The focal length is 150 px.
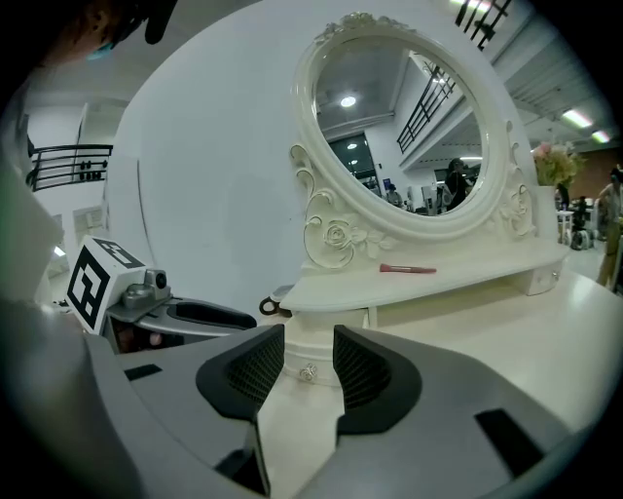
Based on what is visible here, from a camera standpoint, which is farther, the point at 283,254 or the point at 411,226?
the point at 283,254

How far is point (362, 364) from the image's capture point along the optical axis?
73 mm

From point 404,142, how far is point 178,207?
406.7cm

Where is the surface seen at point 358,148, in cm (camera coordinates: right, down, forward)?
(115.8, -246.7, 295.4)

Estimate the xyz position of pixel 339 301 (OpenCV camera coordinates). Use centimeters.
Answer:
(5.5, 9.2, 26.2)

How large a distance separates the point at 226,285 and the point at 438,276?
56.8 centimetres

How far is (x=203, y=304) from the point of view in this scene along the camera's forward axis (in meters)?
0.147

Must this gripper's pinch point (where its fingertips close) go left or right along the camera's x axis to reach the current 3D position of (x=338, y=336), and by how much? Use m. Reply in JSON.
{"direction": "right", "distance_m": 0.028}

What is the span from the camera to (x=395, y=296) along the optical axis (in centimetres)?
22.8

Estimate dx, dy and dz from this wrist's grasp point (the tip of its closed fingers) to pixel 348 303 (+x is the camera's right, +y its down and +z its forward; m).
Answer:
(0.076, 0.039, 0.146)

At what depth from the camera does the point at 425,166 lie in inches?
100.55

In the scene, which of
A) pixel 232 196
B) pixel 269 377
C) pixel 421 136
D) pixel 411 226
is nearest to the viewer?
pixel 269 377

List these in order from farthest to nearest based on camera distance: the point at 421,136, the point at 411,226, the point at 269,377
the point at 421,136 → the point at 411,226 → the point at 269,377

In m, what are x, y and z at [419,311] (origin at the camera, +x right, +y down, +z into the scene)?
(0.243, 0.131, 0.269)

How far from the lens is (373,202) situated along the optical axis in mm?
273

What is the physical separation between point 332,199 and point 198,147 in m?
0.469

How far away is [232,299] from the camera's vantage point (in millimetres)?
447

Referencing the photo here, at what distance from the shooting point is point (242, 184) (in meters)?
0.361

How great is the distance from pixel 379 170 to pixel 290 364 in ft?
12.532

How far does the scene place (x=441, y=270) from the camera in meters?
0.241

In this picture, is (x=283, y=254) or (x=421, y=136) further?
(x=421, y=136)

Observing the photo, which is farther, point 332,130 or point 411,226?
point 332,130

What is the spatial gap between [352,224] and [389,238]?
8.6 cm

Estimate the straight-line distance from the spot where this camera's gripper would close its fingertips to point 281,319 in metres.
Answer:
0.323

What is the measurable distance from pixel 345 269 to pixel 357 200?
157 millimetres

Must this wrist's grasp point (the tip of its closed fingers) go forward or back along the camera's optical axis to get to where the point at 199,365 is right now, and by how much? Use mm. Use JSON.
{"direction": "back", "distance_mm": 66}

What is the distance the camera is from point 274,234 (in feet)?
1.264
